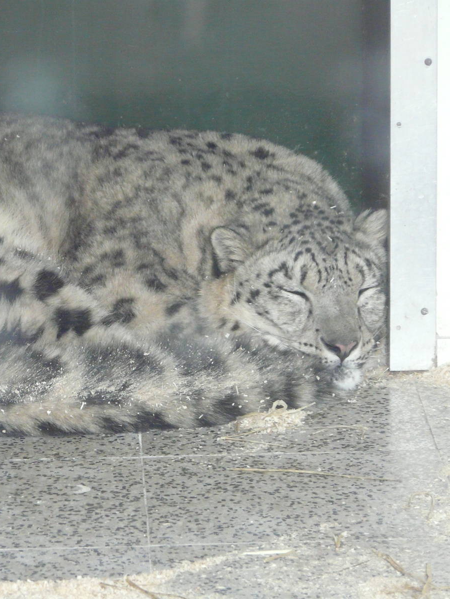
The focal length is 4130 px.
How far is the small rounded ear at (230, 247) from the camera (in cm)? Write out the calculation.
Opposite edges: (225, 226), (225, 273)
Actual span ≈ 5.3 cm
Span in pixels = 273 - 226 = 47 px
Distance from the camera = focal length × actual span / span in pixels = 4130 × 5.3 / 47 = 465.7 cm
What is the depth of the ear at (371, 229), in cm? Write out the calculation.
Opposite edges: (371, 209), (371, 244)
Actual span ≈ 3.9 cm
Span in pixels = 244 - 209 = 35 px
Distance from the camera = focal length × actual span / span in pixels = 4130 × 3.9 / 35 = 460.2 cm
